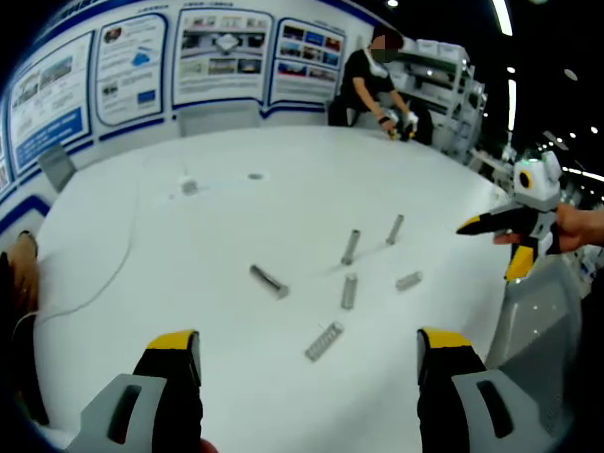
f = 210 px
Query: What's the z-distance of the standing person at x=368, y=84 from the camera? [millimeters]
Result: 1199 millimeters
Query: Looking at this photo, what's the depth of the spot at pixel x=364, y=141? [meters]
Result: 1.041 meters
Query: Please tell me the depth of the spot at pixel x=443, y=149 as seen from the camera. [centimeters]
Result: 193.8 centimeters
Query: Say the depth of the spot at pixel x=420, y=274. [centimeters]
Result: 29.1 centimeters
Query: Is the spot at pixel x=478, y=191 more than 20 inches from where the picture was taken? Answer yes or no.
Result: yes
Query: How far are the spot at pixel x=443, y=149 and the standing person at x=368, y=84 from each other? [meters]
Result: 1.379 meters
